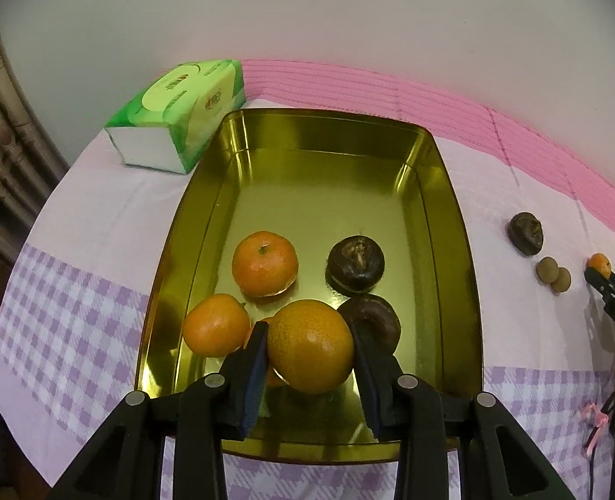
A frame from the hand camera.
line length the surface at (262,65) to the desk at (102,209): 12.3 inches.
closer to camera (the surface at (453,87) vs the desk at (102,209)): The desk at (102,209).
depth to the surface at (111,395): 5.2 inches.
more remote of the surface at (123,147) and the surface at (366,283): The surface at (123,147).
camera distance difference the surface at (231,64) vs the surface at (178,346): 3.4 inches.
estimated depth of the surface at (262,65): 13.7 inches.
